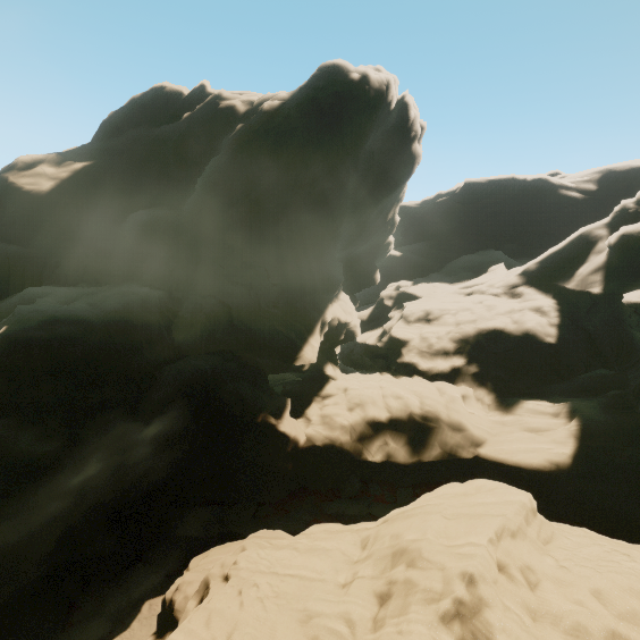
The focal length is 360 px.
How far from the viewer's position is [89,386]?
20693 mm

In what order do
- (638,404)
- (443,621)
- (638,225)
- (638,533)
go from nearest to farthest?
(443,621)
(638,533)
(638,404)
(638,225)

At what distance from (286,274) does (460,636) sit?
76.4 ft

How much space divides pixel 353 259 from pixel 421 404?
20867mm

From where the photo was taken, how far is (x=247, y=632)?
29.2ft

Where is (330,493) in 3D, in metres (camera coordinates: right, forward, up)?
(0.72, 24.53, -11.84)

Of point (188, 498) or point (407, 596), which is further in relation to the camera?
point (188, 498)

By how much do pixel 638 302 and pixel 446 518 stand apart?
21.4m

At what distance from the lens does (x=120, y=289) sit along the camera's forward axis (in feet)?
90.4

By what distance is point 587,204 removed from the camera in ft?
171

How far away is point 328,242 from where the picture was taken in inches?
1216

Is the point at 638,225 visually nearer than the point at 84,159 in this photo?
Yes

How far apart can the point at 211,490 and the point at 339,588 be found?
14815 mm

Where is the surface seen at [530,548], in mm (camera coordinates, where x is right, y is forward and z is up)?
(5393, 9253, -5871)

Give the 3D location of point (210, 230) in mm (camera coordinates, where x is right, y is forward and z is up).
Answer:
(-8740, 28976, 7071)

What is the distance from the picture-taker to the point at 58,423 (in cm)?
1858

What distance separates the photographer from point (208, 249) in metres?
28.6

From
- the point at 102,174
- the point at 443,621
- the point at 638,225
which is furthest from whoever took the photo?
the point at 102,174

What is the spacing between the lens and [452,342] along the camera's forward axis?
31336mm

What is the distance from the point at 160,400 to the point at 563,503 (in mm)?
23778

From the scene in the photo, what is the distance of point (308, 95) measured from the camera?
29.0 meters

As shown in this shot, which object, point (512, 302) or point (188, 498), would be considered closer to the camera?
point (188, 498)

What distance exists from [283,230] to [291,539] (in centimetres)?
2264
